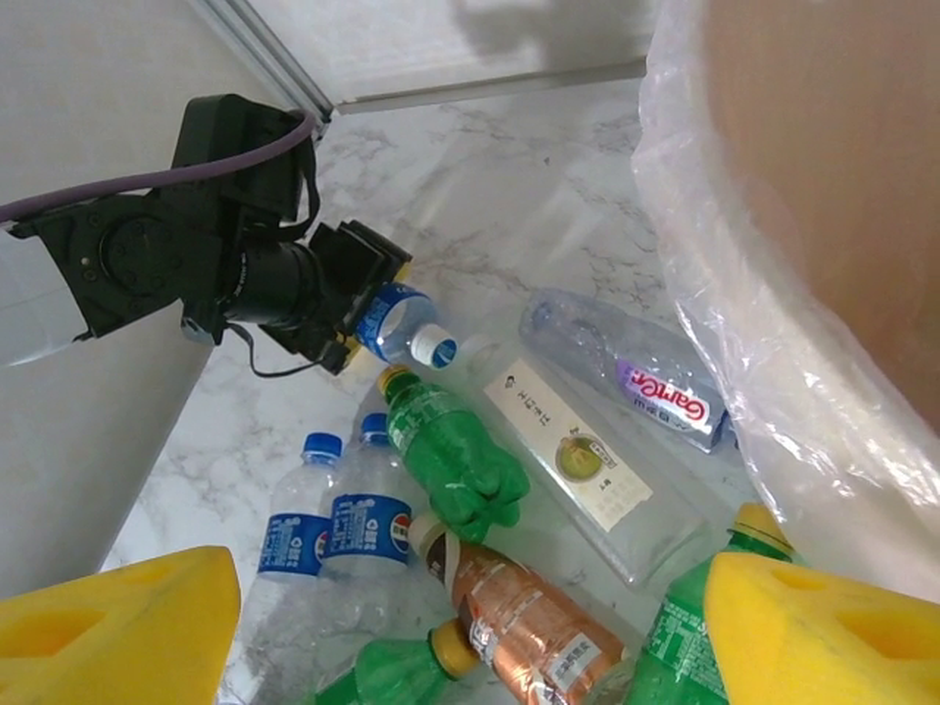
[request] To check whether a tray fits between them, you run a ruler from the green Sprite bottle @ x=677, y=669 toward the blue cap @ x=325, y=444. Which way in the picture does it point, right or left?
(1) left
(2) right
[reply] 1
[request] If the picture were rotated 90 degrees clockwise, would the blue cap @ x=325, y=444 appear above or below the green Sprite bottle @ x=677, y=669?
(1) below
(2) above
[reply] 2
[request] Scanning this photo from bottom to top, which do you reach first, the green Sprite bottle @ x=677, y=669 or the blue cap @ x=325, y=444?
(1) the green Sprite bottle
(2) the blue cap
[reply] 1
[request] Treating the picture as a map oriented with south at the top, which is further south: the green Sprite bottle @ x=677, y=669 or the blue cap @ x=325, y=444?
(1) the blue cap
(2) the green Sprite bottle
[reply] 1
